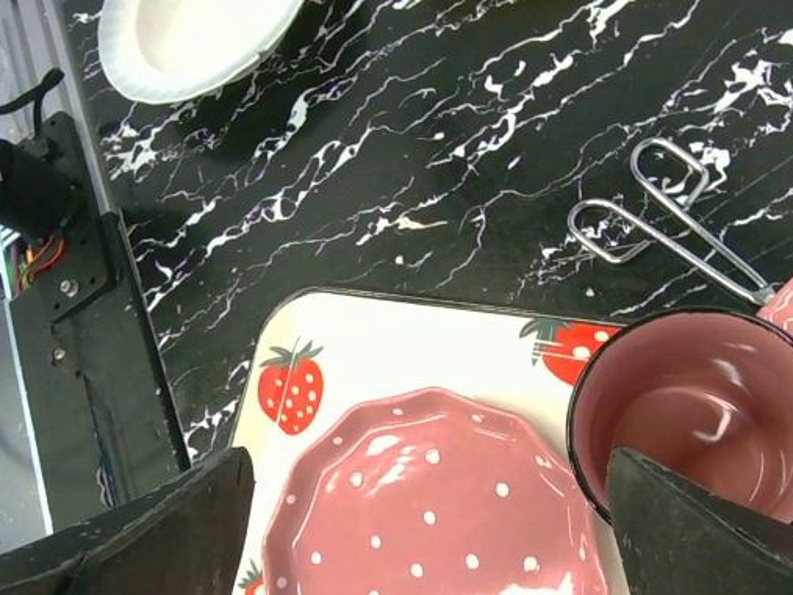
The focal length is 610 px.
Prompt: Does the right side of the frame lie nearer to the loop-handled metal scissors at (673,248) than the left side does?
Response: yes

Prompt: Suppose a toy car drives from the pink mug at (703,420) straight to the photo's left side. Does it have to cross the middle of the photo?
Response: yes

